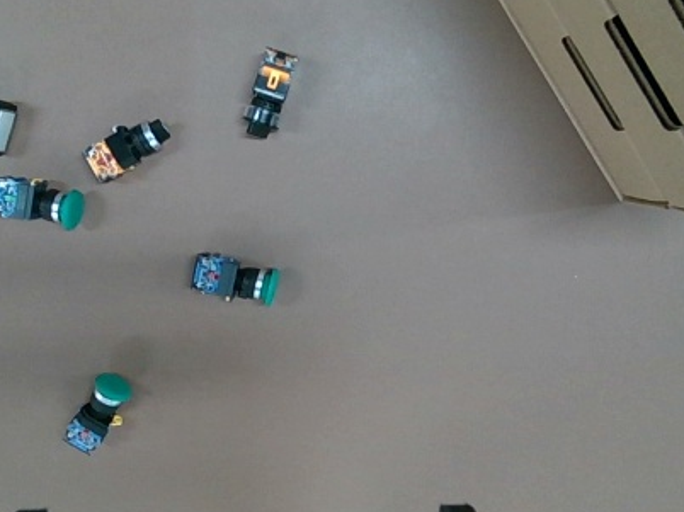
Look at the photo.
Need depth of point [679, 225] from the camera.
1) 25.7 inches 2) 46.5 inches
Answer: 1)
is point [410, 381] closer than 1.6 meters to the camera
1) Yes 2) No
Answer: 1)
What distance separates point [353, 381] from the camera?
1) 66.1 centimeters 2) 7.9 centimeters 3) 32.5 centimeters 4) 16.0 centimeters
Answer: 1)
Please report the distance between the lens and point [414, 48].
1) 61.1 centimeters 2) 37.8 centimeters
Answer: 1)
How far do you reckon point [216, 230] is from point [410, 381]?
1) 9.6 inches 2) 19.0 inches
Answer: 1)
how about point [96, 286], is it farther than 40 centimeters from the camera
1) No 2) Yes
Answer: 2)
